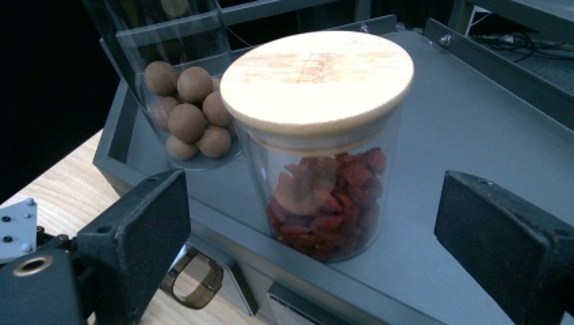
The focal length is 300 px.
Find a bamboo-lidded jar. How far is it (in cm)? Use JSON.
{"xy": [316, 87], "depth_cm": 9.5}
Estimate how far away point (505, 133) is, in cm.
18.9
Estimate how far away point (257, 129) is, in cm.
9.0
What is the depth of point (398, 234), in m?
0.148
